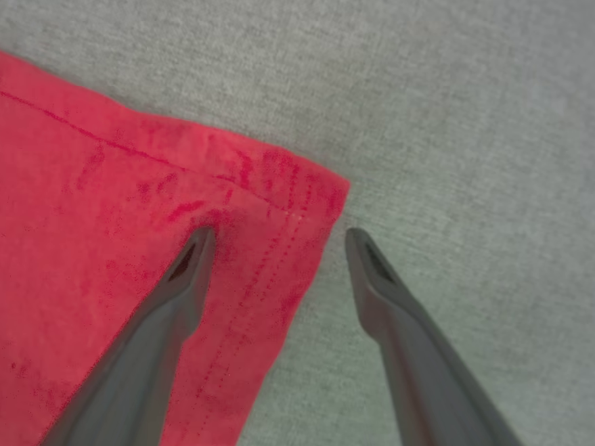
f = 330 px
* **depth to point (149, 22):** 3.9 inches
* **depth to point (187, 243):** 3.8 inches
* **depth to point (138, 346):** 2.6 inches
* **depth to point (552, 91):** 4.7 inches
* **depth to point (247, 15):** 4.1 inches
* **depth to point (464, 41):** 4.5 inches
